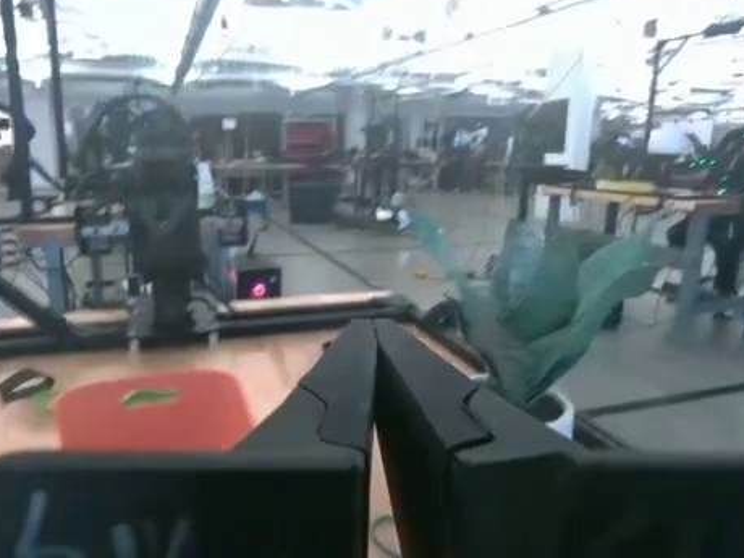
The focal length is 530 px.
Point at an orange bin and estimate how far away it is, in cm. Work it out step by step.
Location: (169, 411)
Opposite edges: (55, 410), (248, 410)
Size in the image = 248 − 55 = 193 px
Physical size ≈ 15.0 cm
Depth = focal length × physical size ÷ size in the image = 530 × 15.0 ÷ 193 = 41.2 cm
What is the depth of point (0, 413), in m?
0.547
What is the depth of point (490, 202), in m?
4.288
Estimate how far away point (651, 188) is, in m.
3.051
